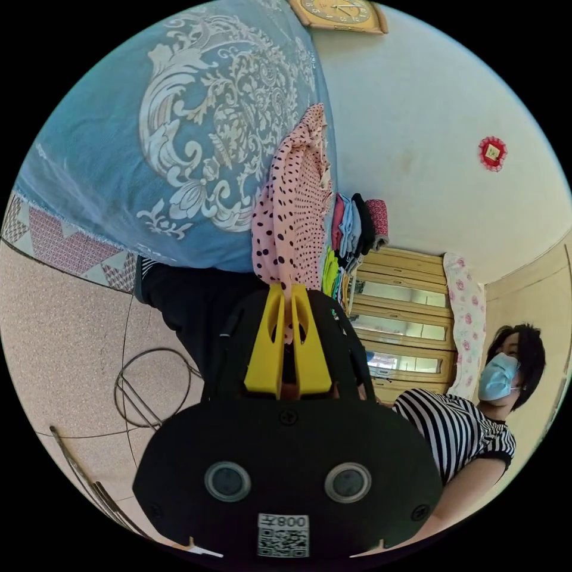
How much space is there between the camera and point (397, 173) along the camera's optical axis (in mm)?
868

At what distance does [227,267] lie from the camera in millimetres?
247

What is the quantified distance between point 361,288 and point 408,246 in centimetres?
81.9

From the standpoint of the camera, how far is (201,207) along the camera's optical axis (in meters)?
0.131

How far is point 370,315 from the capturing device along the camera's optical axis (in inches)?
67.55

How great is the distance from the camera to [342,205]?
107.9 cm

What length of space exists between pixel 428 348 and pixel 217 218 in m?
2.223

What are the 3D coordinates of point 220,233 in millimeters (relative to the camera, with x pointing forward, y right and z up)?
(169, -75, 64)

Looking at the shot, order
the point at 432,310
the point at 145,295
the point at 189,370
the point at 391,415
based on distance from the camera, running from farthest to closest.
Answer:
the point at 432,310 > the point at 189,370 > the point at 145,295 > the point at 391,415

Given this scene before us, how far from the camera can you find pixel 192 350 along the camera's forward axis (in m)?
0.284

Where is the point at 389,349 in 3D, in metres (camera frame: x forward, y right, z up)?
(1.578, 1.101, -0.627)

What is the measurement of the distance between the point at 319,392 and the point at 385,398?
2098mm

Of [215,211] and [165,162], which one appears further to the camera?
[215,211]

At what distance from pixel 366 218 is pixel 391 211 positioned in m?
0.497

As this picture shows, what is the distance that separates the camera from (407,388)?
1413 mm

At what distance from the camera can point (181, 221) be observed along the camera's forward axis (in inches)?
5.08

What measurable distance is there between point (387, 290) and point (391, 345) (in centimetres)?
62.4

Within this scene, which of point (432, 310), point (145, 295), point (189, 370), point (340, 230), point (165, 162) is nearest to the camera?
point (165, 162)

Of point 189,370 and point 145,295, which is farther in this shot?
point 189,370

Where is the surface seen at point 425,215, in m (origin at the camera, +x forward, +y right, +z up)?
(1.134, 1.258, 0.702)

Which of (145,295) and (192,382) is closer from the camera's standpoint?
(145,295)

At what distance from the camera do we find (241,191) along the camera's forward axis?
170 millimetres

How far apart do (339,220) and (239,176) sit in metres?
1.050
